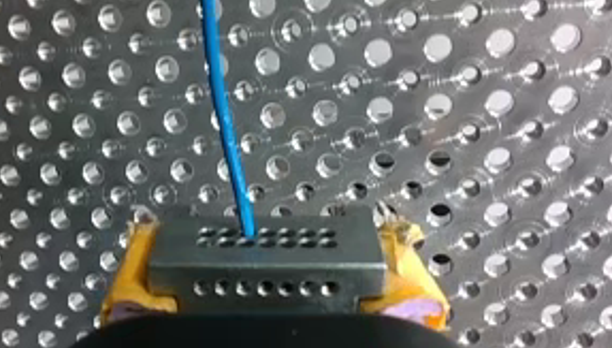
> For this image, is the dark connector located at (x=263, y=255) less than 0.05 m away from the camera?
no
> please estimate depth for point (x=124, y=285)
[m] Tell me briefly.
Looks like 0.120 m.
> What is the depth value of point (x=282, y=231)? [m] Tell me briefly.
About 0.124 m from the camera.
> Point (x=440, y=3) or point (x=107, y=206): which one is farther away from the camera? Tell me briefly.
Point (x=107, y=206) is further.
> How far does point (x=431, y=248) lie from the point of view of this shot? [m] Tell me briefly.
0.246 m.
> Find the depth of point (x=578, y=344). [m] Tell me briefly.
Roughly 0.246 m from the viewpoint.
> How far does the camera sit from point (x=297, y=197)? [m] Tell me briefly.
0.250 m.
